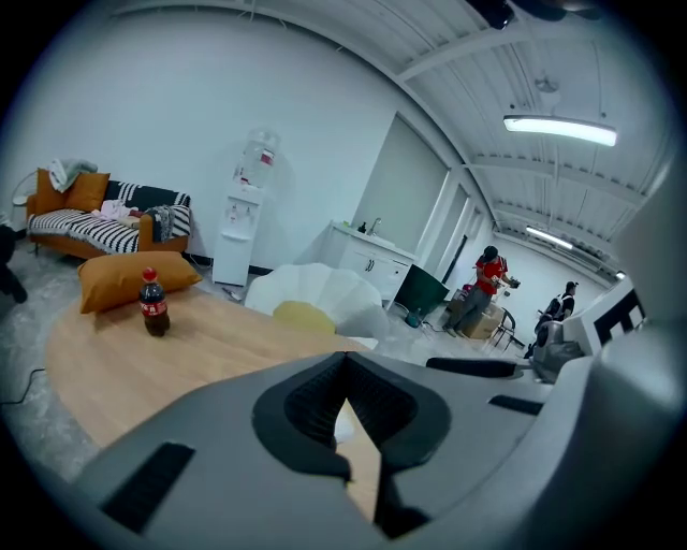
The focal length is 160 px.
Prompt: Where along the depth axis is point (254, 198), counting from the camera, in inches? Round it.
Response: About 42 in from the camera.

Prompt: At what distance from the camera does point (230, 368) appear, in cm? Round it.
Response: About 27 cm from the camera.

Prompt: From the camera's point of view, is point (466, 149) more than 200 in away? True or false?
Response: False.

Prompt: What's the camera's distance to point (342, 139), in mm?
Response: About 1367 mm from the camera.

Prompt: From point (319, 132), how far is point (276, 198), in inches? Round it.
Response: Straight line: 30 in.

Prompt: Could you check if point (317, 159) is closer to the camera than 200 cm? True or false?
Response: True.

